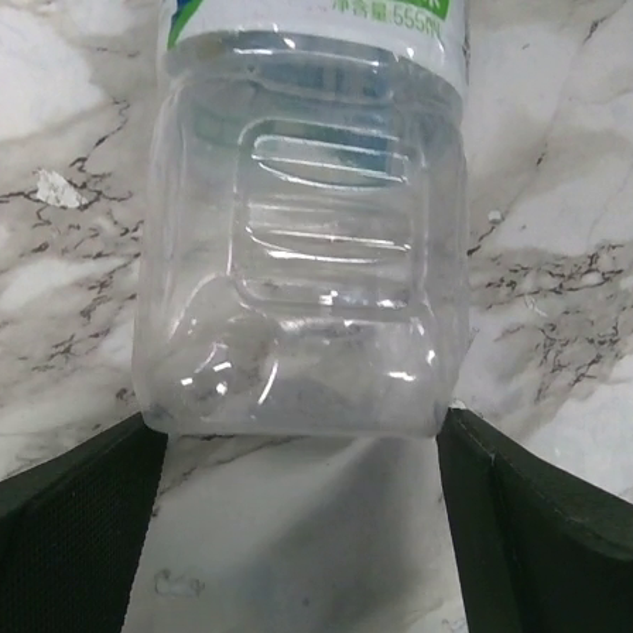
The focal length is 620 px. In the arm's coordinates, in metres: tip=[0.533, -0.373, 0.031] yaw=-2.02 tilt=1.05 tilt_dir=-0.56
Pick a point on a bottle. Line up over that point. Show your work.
Bottle: pixel (304, 310)
Spot straight below the gripper: (299, 422)
Offset right in the picture ≈ -0.006 m
Offset up in the picture ≈ 0.018 m
Picture right, in the arm's axes = (cos(yaw), sin(yaw)) = (cos(-2.02), sin(-2.02)) = (-0.434, -0.901)
Picture up, in the arm's axes = (-sin(yaw), cos(yaw)) = (0.901, -0.434)
Move = offset right × picture right + offset up × picture up = -0.006 × (-0.434, -0.901) + 0.018 × (0.901, -0.434) = (0.019, -0.002) m
Goal = tip + move = (0.533, -0.373) + (0.019, -0.002) = (0.552, -0.375) m
Length of the move = √(0.019² + (-0.002)²) = 0.019 m
Lined up already (within 0.02 m)? 0.019 < 0.02, so yes
